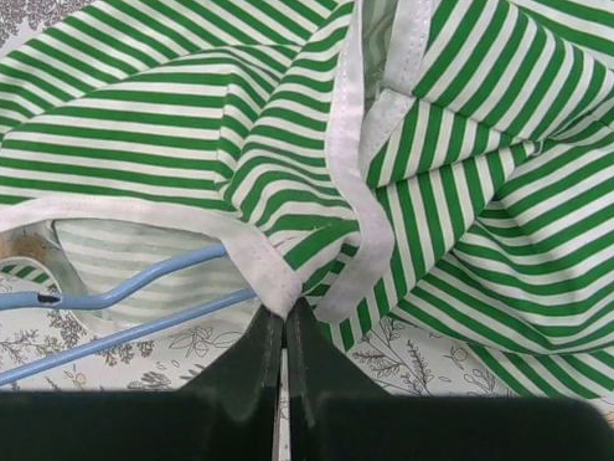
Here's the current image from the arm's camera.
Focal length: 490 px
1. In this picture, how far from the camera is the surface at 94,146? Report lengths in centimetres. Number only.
23.4
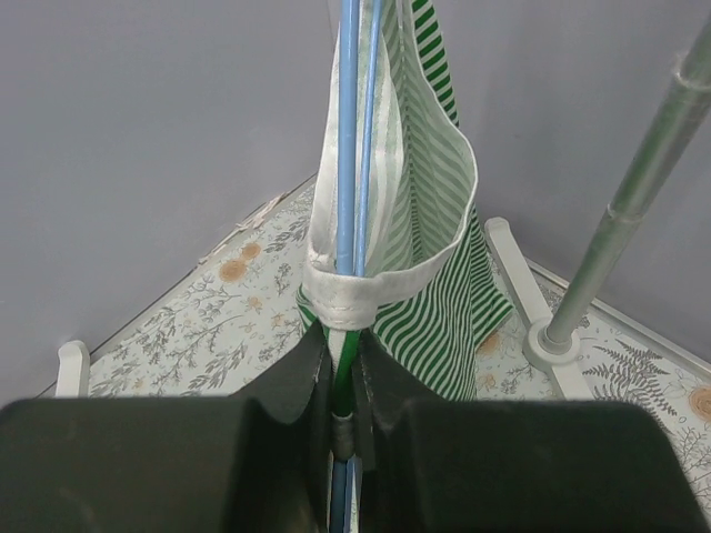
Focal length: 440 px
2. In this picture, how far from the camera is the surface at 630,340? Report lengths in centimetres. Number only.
50.3
